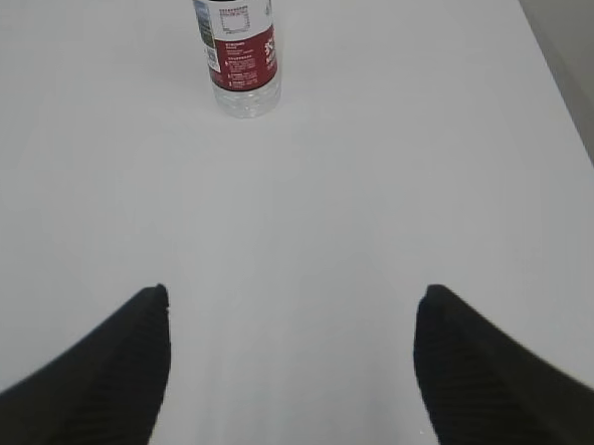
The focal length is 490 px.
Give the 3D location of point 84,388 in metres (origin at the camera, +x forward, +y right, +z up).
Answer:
(0.076, -0.032, -0.025)

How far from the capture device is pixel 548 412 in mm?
71

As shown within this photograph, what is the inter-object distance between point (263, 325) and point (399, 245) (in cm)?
11.5

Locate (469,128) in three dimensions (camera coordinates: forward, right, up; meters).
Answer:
(0.430, 0.151, 0.083)

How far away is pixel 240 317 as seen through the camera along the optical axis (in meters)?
0.34

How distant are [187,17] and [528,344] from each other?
0.46 m

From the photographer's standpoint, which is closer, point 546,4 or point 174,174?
point 174,174

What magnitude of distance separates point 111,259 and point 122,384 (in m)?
0.30

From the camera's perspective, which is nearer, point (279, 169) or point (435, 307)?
point (435, 307)

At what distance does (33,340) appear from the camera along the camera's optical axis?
13.19 inches

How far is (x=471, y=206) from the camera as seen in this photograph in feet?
1.26

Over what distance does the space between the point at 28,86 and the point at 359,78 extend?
32.5 cm

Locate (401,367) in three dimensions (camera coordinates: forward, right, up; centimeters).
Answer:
(31.6, 6.6, -9.1)

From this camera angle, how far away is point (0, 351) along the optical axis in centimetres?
33.1

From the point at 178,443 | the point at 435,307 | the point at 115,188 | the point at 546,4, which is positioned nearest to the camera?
the point at 435,307

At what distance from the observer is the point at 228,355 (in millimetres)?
324

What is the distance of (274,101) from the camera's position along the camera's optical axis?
45.2 centimetres

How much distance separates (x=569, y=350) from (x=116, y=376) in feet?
1.03

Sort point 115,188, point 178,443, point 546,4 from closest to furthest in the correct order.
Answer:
point 178,443
point 115,188
point 546,4

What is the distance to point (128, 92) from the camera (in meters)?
0.48

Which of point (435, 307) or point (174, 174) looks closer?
point (435, 307)

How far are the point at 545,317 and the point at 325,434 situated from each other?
16.3cm

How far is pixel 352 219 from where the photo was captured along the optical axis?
0.38 meters
